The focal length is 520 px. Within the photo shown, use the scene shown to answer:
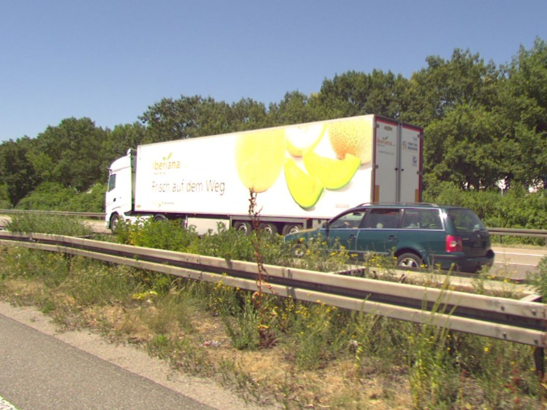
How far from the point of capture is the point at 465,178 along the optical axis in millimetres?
13904

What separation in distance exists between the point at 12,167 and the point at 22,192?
3.47 meters

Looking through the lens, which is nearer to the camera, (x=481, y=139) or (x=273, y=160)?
(x=481, y=139)

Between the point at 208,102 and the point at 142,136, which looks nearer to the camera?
the point at 208,102

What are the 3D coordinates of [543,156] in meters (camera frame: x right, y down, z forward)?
(17.18, -2.99, 31.22)

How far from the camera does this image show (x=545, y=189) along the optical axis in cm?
2463

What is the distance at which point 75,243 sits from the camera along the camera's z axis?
8.78 meters

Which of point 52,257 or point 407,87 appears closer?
point 52,257

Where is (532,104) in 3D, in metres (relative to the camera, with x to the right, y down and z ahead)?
(18.55, -7.01, 35.05)

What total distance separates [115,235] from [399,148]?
7637 mm

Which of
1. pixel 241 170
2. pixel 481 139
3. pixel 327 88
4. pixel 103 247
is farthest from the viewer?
pixel 327 88

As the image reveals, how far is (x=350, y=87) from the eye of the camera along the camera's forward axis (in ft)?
151

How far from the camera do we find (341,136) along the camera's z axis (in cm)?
1508

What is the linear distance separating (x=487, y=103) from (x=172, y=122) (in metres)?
40.4

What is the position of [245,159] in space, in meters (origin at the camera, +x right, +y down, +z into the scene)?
(-0.94, -1.55, 18.30)

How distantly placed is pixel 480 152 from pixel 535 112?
2328 centimetres

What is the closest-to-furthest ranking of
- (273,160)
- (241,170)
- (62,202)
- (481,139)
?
(481,139), (273,160), (241,170), (62,202)

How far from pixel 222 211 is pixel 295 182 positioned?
156 inches

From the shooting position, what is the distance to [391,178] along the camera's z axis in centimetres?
1372

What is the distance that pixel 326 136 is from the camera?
15.5m

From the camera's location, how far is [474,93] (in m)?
37.6

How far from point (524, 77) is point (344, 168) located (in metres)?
26.4

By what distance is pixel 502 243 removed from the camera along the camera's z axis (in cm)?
763
